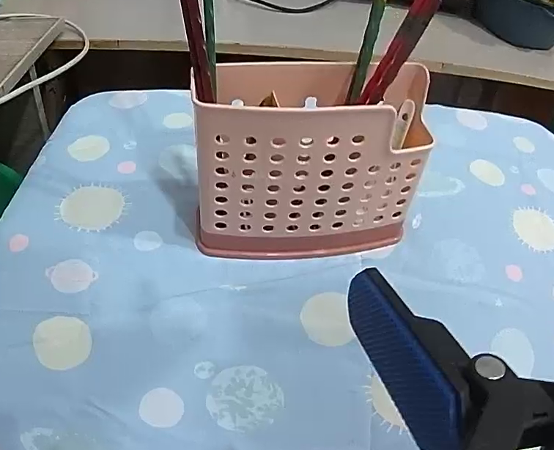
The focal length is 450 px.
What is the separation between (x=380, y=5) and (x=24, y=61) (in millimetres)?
409

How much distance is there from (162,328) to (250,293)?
0.074 meters

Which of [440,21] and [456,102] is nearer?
[440,21]

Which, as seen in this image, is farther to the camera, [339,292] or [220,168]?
[339,292]

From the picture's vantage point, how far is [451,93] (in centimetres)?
77.6

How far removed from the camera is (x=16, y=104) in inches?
23.21

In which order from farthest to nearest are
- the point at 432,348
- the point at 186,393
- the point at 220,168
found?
the point at 220,168 > the point at 186,393 > the point at 432,348

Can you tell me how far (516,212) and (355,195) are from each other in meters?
0.227

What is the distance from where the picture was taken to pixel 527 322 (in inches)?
13.76

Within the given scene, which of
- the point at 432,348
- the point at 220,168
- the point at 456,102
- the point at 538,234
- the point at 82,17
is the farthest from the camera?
the point at 456,102

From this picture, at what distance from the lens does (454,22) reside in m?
0.739

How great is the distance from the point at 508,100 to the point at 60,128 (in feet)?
2.621

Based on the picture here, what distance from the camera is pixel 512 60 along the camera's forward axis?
66.1 centimetres

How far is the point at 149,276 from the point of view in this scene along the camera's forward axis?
0.354 m

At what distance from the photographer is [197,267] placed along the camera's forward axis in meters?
0.365

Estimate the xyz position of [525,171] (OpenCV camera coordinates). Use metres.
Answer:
(0.310, -0.048, 0.494)

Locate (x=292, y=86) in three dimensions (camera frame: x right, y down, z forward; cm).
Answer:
(1.4, -10.5, 33.7)

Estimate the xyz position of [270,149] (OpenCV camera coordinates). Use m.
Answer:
(-0.004, -0.050, 0.301)

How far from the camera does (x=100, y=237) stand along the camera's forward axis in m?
0.372

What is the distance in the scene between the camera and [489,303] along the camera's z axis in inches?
14.24

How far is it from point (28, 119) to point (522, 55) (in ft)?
2.813

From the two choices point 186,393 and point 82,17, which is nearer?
point 186,393

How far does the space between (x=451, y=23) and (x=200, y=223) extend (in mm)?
646
